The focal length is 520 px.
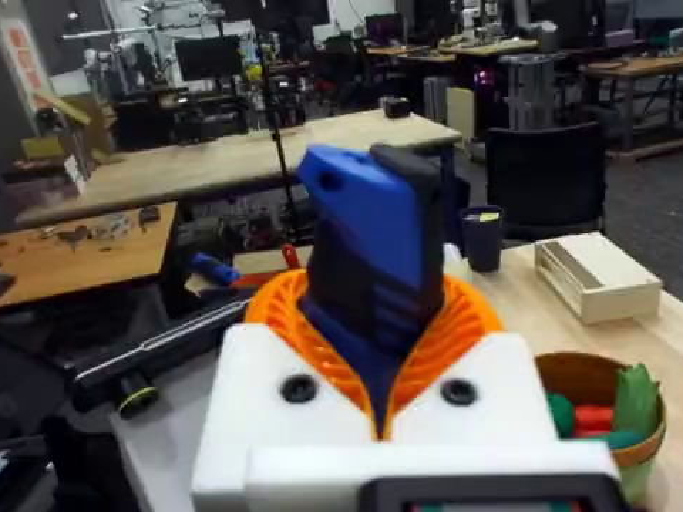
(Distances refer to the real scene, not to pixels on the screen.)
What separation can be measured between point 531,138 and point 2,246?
6.443ft

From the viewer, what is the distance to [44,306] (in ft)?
4.88

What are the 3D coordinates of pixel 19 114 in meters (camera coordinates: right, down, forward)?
(-2.076, -0.916, 3.445)

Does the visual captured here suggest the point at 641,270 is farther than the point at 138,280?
No

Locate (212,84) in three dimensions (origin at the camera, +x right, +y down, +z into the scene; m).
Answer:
(-1.205, -1.613, 4.926)

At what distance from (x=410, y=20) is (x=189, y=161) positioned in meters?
3.34

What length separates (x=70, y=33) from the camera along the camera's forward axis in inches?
195.78

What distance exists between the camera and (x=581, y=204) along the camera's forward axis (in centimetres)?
184.2

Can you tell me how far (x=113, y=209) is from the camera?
2.46m

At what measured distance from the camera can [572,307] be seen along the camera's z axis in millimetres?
804

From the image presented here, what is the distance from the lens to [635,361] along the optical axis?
0.67m

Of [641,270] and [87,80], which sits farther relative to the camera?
[87,80]

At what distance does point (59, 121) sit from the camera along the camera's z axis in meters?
3.56

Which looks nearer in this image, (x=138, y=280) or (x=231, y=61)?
(x=138, y=280)

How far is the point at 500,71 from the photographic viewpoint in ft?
13.66

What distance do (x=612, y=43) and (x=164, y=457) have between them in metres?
4.98

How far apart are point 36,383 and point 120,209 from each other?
1766 millimetres
